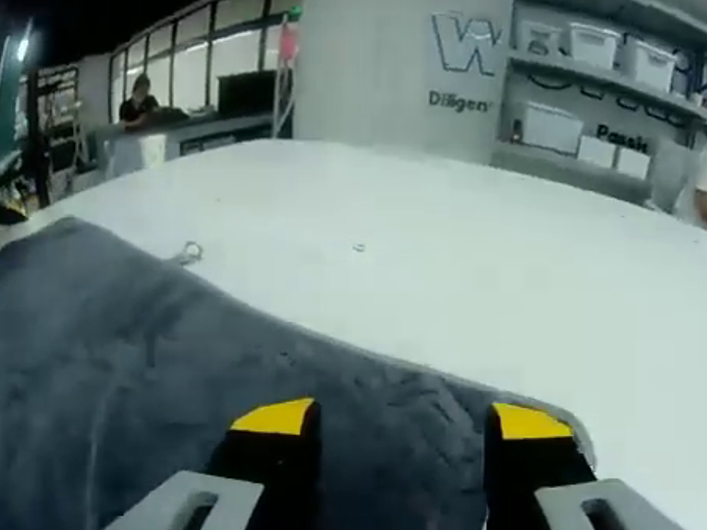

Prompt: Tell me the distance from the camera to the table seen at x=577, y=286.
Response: 27.7 centimetres.

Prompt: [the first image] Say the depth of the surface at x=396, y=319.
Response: 23.9 centimetres.

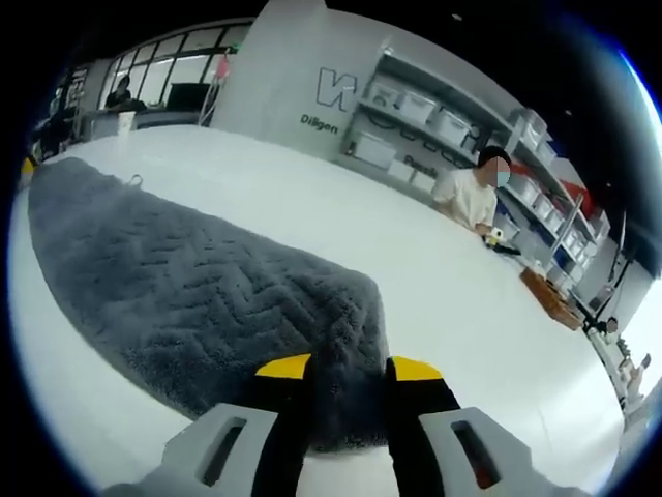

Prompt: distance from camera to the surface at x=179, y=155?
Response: 34.7 centimetres.

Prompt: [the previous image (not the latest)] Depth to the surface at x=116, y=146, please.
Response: 216.3 centimetres.

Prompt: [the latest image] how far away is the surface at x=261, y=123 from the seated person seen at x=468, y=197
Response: 234.9 centimetres.

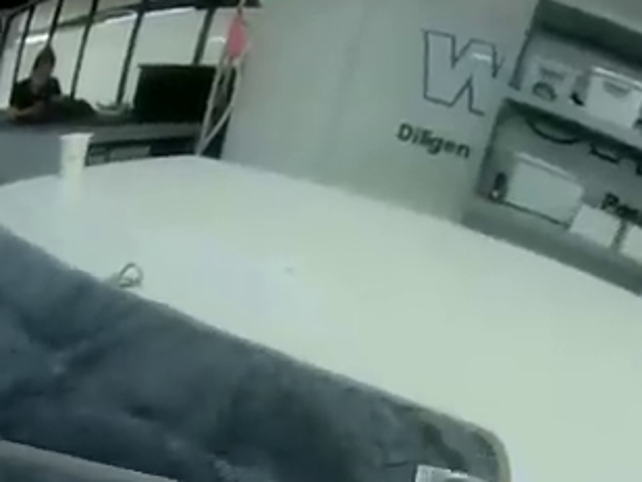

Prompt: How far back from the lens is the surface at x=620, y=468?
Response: 23.4 centimetres.

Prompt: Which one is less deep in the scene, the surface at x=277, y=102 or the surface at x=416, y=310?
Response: The surface at x=416, y=310.

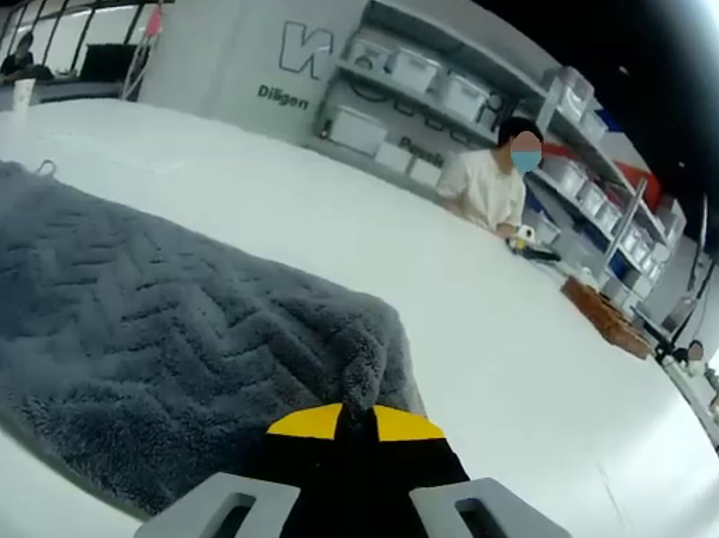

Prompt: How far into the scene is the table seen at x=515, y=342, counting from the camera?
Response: 28.1 centimetres.

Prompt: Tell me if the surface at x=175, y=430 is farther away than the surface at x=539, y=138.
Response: No.

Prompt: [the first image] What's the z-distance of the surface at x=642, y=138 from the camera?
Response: 157.5 centimetres.

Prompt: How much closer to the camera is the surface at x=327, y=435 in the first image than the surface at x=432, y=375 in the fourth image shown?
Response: 3.7 centimetres.

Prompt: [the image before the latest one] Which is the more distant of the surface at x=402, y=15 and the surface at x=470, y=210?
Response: The surface at x=402, y=15.

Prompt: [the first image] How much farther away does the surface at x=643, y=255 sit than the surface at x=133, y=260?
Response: 5.4 centimetres.

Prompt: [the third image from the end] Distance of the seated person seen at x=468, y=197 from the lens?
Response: 125.9 centimetres.

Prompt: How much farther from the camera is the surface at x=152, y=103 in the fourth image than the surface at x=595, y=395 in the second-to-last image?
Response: 155.2 centimetres.

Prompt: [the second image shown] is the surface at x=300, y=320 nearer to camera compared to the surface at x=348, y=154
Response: Yes.

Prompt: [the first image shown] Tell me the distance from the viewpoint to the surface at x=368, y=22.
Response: 210.8 centimetres.

